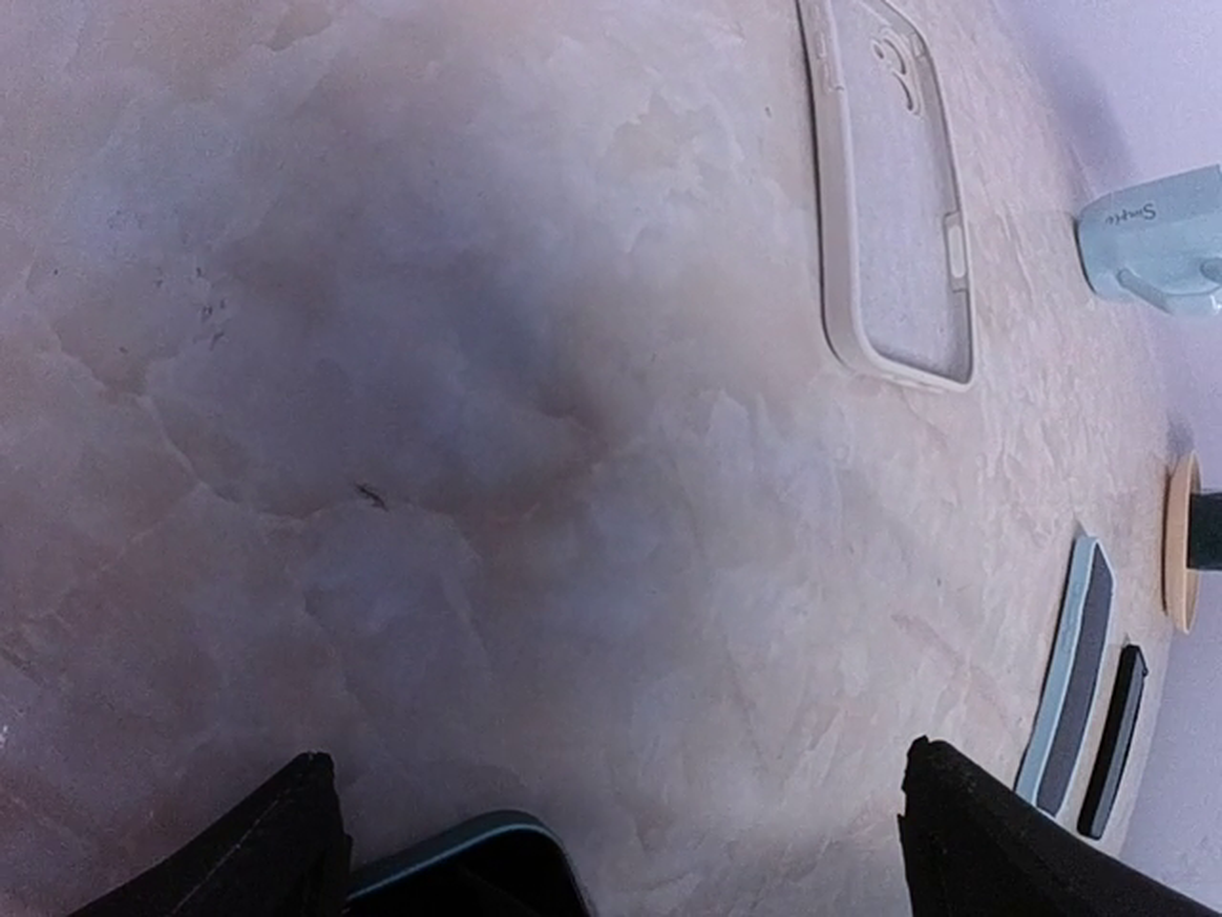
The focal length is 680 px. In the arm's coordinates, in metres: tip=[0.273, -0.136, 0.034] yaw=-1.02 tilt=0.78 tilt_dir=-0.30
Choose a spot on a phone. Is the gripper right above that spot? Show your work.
Phone: pixel (468, 870)
Going straight down, the gripper lands at: (524, 737)
Error right in the picture: about -0.017 m
Error up in the picture: about -0.021 m
Picture right, in the arm's axes = (cos(yaw), sin(yaw)) = (cos(-1.02), sin(-1.02)) = (0.523, -0.852)
Picture up, in the arm's axes = (-sin(yaw), cos(yaw)) = (0.852, 0.523)
Move = error right * picture right + error up * picture up = -0.017 * (0.523, -0.852) + (-0.021) * (0.852, 0.523) = (-0.027, 0.004) m
Target = tip + move = (0.273, -0.136) + (-0.027, 0.004) = (0.246, -0.132) m
Distance to move = sqrt((-0.027)^2 + 0.004^2) = 0.027 m
Lined up (within 0.02 m)? 0.027 >= 0.02, so no
